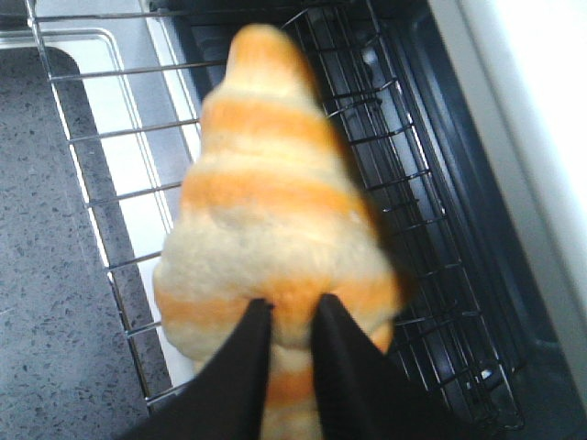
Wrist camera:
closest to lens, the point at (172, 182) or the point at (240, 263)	the point at (240, 263)
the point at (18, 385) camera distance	193 mm
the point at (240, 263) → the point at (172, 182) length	104 mm
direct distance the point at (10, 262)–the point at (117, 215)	53 mm
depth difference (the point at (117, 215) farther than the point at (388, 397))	129 mm
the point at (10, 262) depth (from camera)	202 mm
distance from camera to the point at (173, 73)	224 mm
